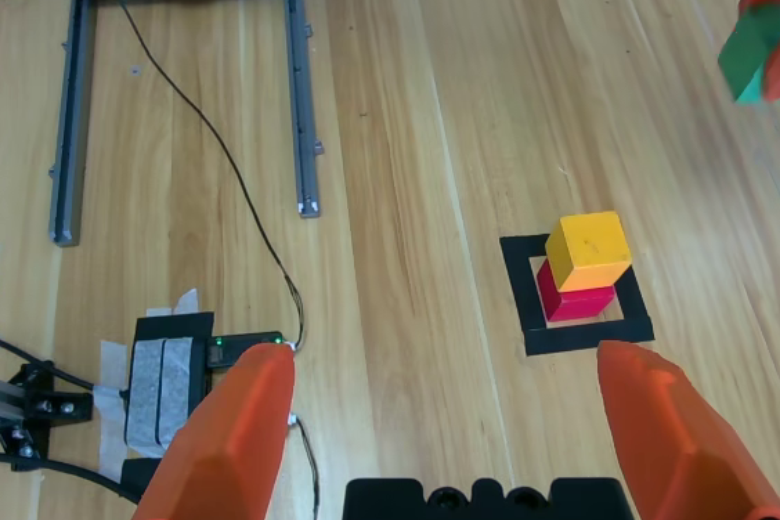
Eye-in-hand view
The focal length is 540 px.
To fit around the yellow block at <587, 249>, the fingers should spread 5.2 cm.
